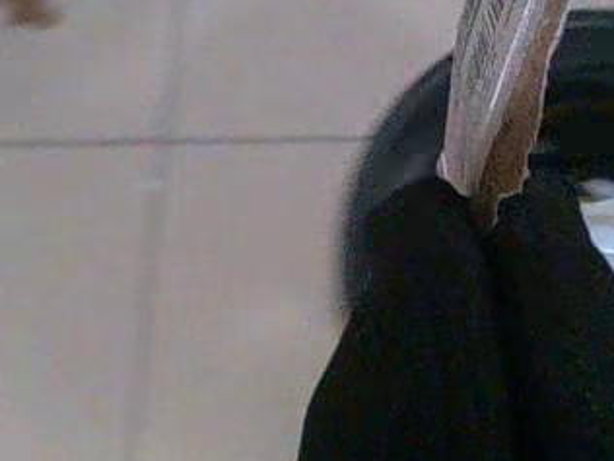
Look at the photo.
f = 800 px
- 3D dist point (x=576, y=281) to point (x=274, y=86) (cm): 68.8
- camera range to point (x=274, y=86) (cm): 74.1
- distance to point (x=187, y=302) minus distance to point (x=449, y=364) (cm): 66.8
- foreground pick, point (x=576, y=281) vs point (x=280, y=166): point (x=576, y=281)
- camera depth of point (x=465, y=185) (cm): 9.0
- point (x=449, y=364)–point (x=465, y=185) distance (cm): 3.1
- point (x=105, y=201) depth from viewpoint (cm): 77.3
